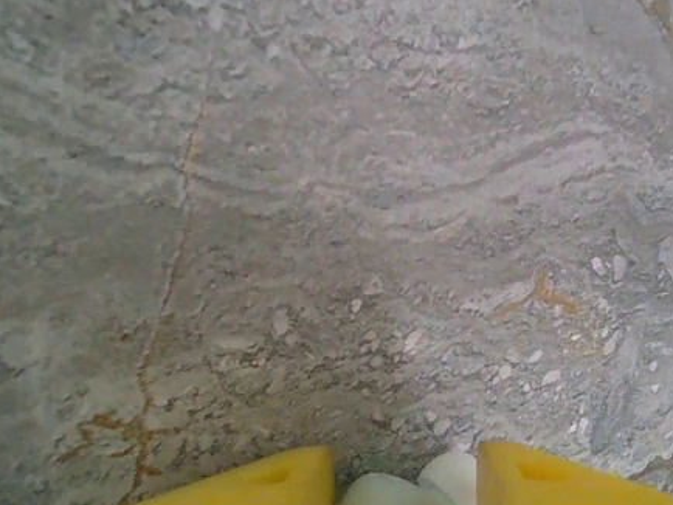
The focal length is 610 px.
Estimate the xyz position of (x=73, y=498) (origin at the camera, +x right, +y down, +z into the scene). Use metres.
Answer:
(-0.032, 0.030, 0.077)

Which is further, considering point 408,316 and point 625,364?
point 625,364

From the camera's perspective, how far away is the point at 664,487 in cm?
14.7

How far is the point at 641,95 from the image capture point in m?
0.096

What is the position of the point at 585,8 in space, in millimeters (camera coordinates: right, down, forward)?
(36, -35, 85)

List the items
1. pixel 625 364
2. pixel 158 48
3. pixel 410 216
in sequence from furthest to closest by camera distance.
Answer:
pixel 625 364 > pixel 410 216 > pixel 158 48

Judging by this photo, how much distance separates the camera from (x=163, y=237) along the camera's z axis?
7.1 centimetres

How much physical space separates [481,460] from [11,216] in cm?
6.5

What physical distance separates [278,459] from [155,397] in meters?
0.019

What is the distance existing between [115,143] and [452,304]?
53 mm

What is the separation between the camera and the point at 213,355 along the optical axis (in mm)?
79

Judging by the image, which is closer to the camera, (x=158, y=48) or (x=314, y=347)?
(x=158, y=48)

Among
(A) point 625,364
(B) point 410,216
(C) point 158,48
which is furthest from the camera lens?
(A) point 625,364

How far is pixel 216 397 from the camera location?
8.1cm

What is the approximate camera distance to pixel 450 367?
98 millimetres

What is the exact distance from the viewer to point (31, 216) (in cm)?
6.4

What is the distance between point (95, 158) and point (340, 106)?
2.8 centimetres

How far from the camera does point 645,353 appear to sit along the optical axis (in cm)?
12.2

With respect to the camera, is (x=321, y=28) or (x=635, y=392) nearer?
(x=321, y=28)

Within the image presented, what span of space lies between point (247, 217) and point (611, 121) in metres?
0.061

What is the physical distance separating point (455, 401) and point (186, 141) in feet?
0.203

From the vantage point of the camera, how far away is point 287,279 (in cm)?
7.9

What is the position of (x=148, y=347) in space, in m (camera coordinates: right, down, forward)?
(-0.022, 0.011, 0.075)
